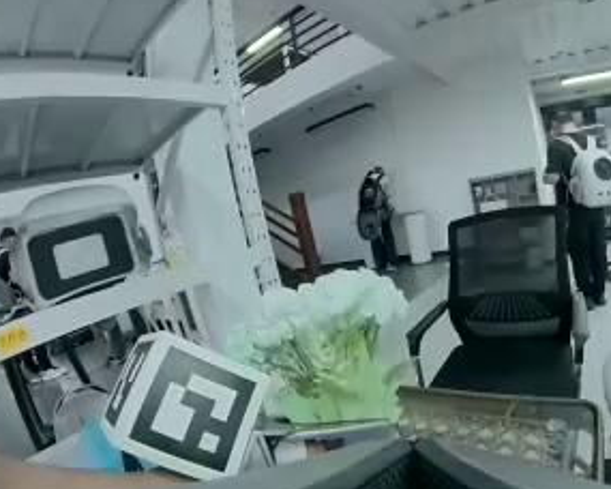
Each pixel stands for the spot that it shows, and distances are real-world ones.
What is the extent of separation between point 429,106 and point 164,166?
3904mm

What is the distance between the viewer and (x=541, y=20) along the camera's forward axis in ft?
8.40

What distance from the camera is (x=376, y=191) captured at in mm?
4358

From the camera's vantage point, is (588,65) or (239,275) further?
(588,65)

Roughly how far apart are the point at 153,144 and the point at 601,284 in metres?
2.94

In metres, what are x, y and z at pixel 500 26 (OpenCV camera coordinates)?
(1.905, -2.481, 2.809)

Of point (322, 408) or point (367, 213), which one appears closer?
point (322, 408)

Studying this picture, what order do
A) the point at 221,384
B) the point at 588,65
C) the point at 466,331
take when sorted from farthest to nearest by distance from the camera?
the point at 588,65
the point at 466,331
the point at 221,384

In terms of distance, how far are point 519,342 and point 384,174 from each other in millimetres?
3858

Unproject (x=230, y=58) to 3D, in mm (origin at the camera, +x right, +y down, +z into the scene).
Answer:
(-231, -514, 903)

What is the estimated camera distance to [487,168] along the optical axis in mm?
3758

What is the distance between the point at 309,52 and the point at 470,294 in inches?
163.70

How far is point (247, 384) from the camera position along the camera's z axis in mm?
174

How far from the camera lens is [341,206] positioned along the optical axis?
5.14 m

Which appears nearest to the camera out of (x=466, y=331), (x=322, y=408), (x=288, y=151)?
(x=322, y=408)

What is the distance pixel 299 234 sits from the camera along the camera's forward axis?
15.083ft

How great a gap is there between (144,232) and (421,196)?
4.08m

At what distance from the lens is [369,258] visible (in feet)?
16.18

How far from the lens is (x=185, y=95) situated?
0.81 m

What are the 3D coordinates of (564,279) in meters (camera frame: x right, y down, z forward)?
(0.883, 0.106, 0.876)

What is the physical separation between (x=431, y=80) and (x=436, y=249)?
239.3cm

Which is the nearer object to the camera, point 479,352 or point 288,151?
point 479,352

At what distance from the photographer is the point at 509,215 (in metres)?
1.08
